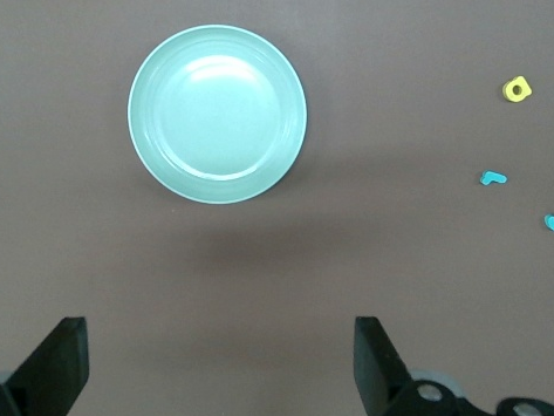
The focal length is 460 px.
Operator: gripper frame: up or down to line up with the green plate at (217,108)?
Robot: up
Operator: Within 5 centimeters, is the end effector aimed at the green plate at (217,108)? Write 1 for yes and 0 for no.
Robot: 0
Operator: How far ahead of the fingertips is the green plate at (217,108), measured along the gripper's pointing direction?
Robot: around 36 centimeters
